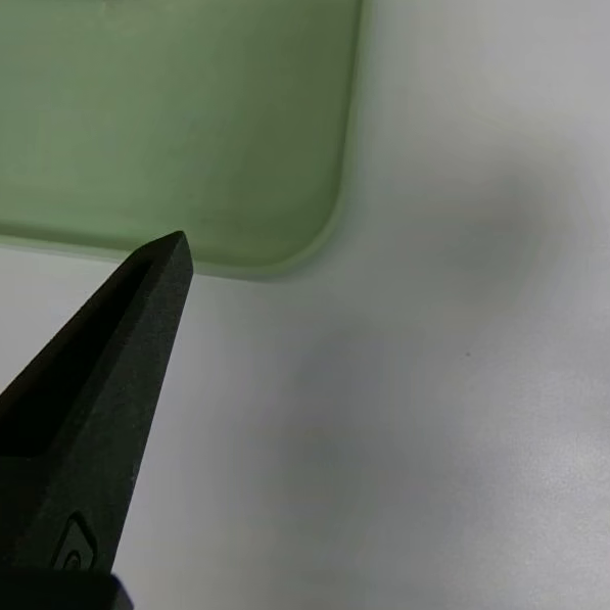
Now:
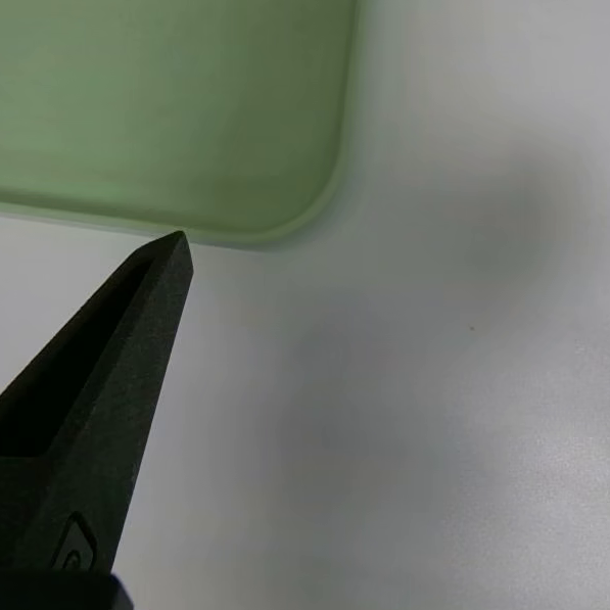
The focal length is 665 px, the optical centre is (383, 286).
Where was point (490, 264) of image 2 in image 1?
[486, 284]
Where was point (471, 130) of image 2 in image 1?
[465, 157]
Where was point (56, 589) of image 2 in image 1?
on the gripper
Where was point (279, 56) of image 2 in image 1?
[283, 90]
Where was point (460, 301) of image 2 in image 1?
[457, 321]
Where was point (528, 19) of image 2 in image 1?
[518, 53]
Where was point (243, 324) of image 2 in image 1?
[249, 345]
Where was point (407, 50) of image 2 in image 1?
[403, 83]
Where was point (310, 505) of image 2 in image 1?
[313, 521]
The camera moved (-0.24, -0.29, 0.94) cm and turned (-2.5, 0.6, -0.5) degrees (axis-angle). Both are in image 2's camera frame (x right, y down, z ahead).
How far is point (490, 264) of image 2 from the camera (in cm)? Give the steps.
Same point in image 1: (486, 284)
Lens distortion: small
With the camera's turn undone = (486, 284) rotated by (2.5, -0.6, 0.5) degrees = (479, 256)
Disparity in x = 479 - 490 = -11 px
Pixels from centre = 479 - 383 = 96 px
Depth = (focal length × move right - pixels from centre × move ahead) / disparity = (665 × (-0.24) - 96 × 0.94) / (-11) = (-159.6 - 90.24) / (-11) = -249.84 / (-11) = 22.7 cm
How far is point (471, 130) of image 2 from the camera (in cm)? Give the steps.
Same point in image 1: (465, 157)
Lens distortion: small
With the camera's turn undone = (465, 157) rotated by (2.5, -0.6, 0.5) degrees = (460, 127)
Disparity in x = 460 - 471 = -11 px
Pixels from centre = 460 - 383 = 77 px
Depth = (focal length × move right - pixels from centre × move ahead) / disparity = (665 × (-0.24) - 77 × 0.94) / (-11) = (-159.6 - 72.38) / (-11) = -231.98 / (-11) = 21.1 cm
